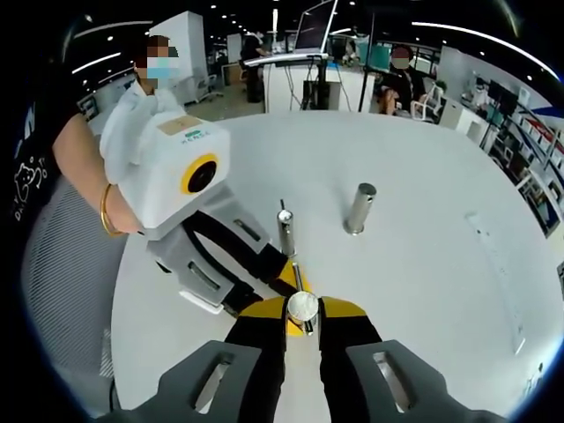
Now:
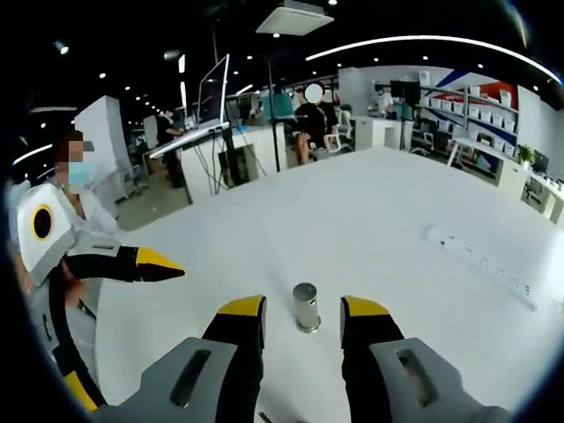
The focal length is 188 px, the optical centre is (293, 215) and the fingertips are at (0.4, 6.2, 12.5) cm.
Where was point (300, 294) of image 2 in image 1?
[364, 188]
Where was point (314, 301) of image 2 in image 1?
[371, 199]
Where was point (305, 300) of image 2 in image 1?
[365, 195]
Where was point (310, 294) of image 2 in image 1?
[371, 191]
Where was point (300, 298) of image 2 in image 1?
[363, 191]
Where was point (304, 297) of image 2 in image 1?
[366, 191]
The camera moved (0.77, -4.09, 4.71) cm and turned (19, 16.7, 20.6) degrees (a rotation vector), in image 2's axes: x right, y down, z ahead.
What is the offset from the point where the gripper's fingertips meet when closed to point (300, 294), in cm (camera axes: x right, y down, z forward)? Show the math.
In image 1: (364, 188)
Lens distortion: too large to triangulate
Depth ≈ 13.8 cm
Right of the camera ≈ 0.6 cm
Down from the camera ≈ 6.3 cm
Offset = (right, down, depth) − fingertips = (0.6, 6.3, 13.8) − (0.4, 6.2, 12.5) = (0.2, 0.1, 1.3) cm
Would the fingertips close on that exact spot? maybe
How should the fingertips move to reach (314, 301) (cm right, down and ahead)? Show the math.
In image 1: (371, 199)
Lens distortion: too large to triangulate
Depth ≈ 13.8 cm
Right of the camera ≈ 1.7 cm
Down from the camera ≈ 6.9 cm
Offset = (right, down, depth) − fingertips = (1.7, 6.9, 13.8) − (0.4, 6.2, 12.5) = (1.3, 0.7, 1.3) cm
Would the fingertips close on that exact spot? maybe
